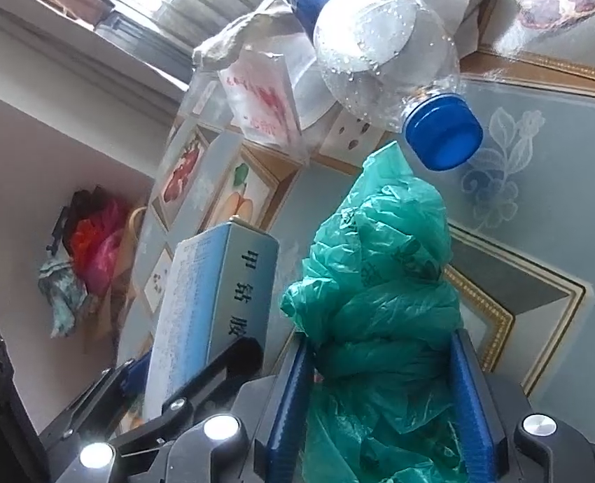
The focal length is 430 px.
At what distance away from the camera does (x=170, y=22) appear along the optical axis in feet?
7.489

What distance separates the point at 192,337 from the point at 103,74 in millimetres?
1387

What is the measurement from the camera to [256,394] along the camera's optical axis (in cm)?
9.8

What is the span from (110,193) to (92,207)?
0.079 metres

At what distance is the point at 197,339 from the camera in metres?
0.194

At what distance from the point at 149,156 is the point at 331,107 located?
1.204 metres

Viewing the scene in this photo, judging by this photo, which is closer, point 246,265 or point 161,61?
point 246,265

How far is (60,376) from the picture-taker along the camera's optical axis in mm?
1375

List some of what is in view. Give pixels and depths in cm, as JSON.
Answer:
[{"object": "crumpled green plastic bag", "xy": [381, 341], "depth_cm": 11.0}, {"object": "carton", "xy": [209, 313], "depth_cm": 19.4}]

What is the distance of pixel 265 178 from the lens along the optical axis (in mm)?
335

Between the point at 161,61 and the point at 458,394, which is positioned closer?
the point at 458,394

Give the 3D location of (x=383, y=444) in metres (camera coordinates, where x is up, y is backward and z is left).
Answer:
(-0.053, -0.101, -0.020)

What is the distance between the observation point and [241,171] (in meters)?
0.381

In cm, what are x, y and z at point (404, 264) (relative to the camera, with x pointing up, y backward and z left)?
(-0.6, -11.4, -2.9)

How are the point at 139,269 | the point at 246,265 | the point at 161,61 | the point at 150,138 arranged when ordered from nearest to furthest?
the point at 246,265 < the point at 139,269 < the point at 150,138 < the point at 161,61

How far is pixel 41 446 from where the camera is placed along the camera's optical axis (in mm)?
166

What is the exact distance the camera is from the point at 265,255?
8.51 inches

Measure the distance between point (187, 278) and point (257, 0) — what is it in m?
2.388
